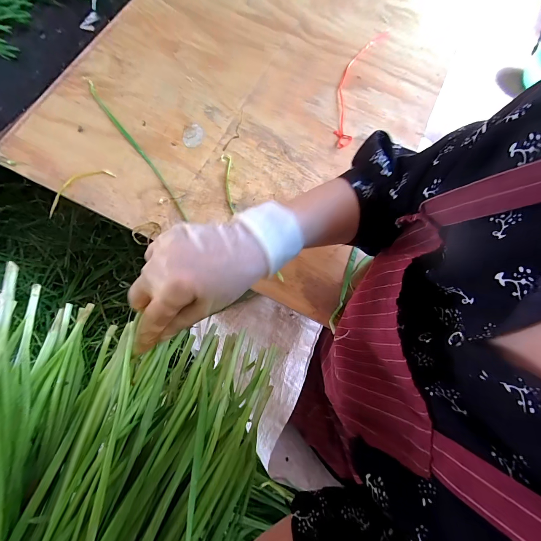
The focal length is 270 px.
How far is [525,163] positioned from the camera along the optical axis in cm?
16.3

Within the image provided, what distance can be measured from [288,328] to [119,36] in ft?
2.01

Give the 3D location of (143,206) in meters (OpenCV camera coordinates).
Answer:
(-0.195, -0.099, 0.417)

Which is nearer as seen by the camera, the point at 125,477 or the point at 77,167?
the point at 125,477

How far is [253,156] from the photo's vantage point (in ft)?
1.48

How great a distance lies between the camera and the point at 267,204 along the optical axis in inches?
9.24

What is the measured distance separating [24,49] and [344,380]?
76.6 cm

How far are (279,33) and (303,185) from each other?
0.33 m

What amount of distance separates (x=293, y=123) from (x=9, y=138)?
0.46m

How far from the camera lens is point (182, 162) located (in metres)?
0.44

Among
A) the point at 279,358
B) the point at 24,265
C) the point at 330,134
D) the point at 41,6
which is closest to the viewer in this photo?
the point at 279,358

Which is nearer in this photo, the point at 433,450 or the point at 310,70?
the point at 433,450

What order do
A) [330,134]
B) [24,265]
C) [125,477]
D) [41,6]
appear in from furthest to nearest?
[24,265], [41,6], [330,134], [125,477]

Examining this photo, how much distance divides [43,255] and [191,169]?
0.65 metres

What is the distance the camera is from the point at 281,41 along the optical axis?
52.3cm

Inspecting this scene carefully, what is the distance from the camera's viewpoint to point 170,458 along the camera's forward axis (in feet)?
0.59

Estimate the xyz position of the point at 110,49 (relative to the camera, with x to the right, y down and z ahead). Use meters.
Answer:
(-0.290, -0.401, 0.490)

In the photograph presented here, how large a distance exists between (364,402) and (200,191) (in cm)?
36.2

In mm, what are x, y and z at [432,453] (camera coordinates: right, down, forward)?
(102, 115, 171)

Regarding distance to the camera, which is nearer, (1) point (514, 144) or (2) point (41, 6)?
(1) point (514, 144)

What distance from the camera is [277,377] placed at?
1.294ft

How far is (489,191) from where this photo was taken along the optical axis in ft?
0.59

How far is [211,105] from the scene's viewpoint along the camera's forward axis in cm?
47.1
